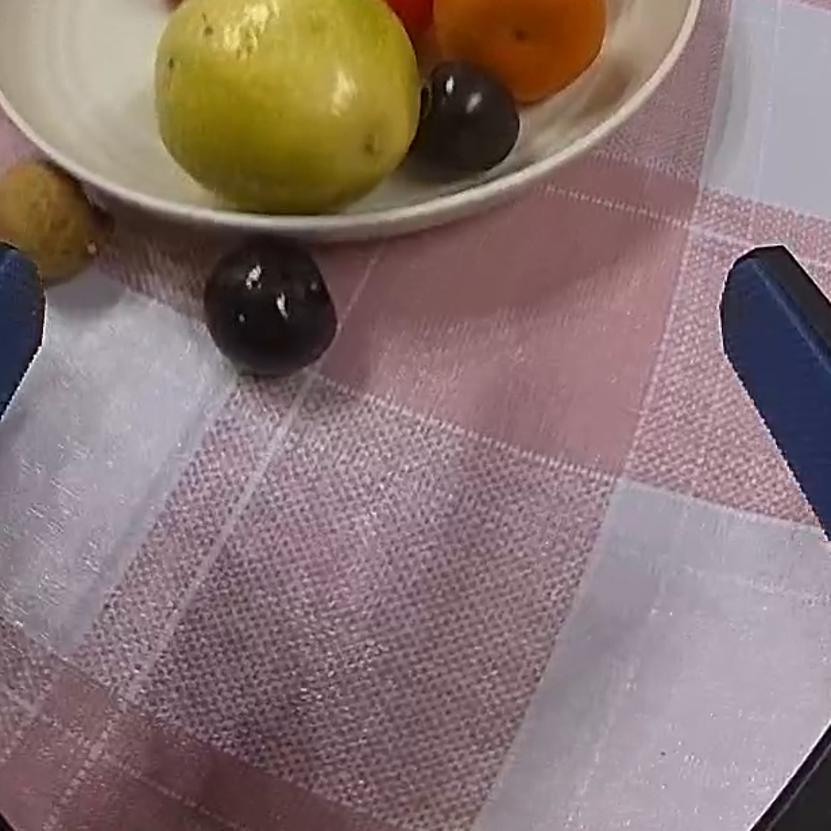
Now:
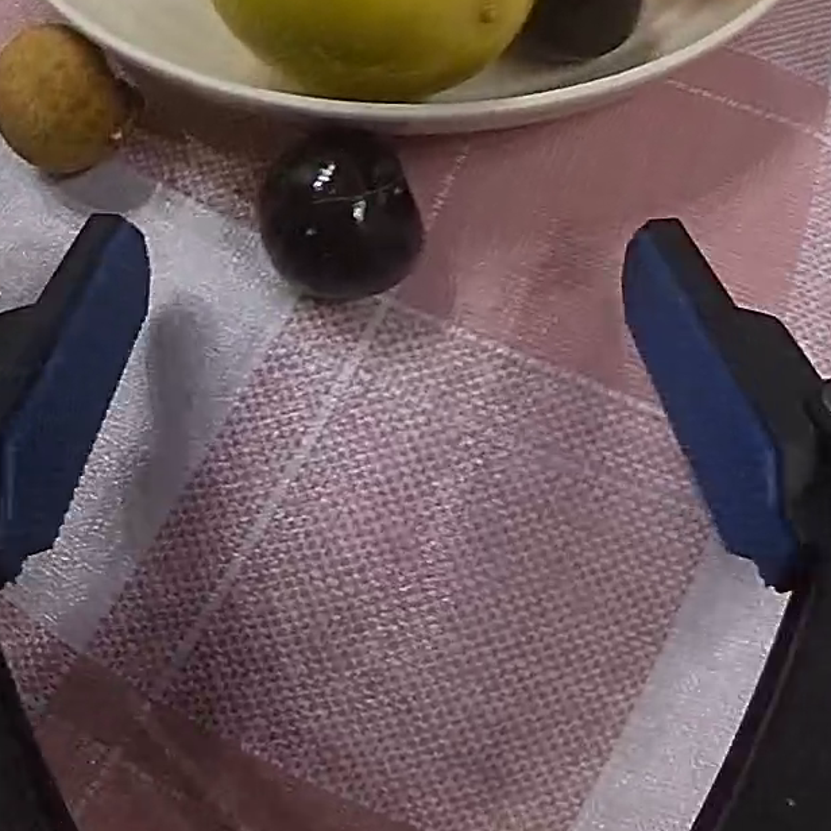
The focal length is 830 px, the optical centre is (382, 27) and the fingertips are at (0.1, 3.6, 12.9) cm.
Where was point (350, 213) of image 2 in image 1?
[274, 305]
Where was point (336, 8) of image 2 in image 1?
[252, 148]
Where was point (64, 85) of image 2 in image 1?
[47, 209]
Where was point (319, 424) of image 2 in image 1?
[258, 474]
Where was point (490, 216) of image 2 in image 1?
[398, 304]
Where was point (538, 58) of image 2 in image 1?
[430, 175]
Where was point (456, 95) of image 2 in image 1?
[359, 208]
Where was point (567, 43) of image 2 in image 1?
[453, 162]
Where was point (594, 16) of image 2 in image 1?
[474, 139]
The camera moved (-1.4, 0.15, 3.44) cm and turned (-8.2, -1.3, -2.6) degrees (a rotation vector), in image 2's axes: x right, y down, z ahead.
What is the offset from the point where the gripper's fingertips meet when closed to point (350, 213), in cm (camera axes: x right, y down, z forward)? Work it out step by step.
Match in image 1: (274, 305)
Lens distortion: too large to triangulate
Depth ≈ 12.0 cm
Right of the camera = (x − centre x) × depth ÷ focal length = (350 − 382) × 12.0 ÷ 830 = -0.5 cm
Down from the camera = (y − centre y) × depth ÷ focal length = (213 − 27) × 12.0 ÷ 830 = 2.7 cm
Offset = (right, down, depth) − fingertips = (-0.5, 2.7, 12.0) − (0.1, 3.6, 12.9) = (-0.6, -0.9, -0.9) cm
If I closed now, would that point be between the fingertips? maybe
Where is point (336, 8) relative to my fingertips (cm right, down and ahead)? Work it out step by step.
Match in image 1: (252, 148)
Lens distortion: small
Corrected for the turn = (252, 148) rotated by (8.2, 1.3, 2.6) degrees = (270, 23)
Disparity in x = 270 − 336 = -66 px
Pixels from centre = 270 − 382 = -112 px
Depth = (focal length × move right − pixels from centre × move ahead) ÷ disparity = (830 × (-1.4) − (-112) × 3.44) ÷ (-66) = (-1162 − (-385.28)) ÷ (-66) = -776.72 ÷ (-66) = 11.8 cm
Right of the camera = (x − centre x) × depth ÷ focal length = (336 − 382) × 11.8 ÷ 830 = -0.7 cm
Down from the camera = (y − centre y) × depth ÷ focal length = (8 − 27) × 11.8 ÷ 830 = -0.3 cm
Offset = (right, down, depth) − fingertips = (-0.7, -0.3, 11.8) − (0.1, 3.6, 12.9) = (-0.8, -3.9, -1.1) cm
If I closed now, would that point be between the fingertips? no
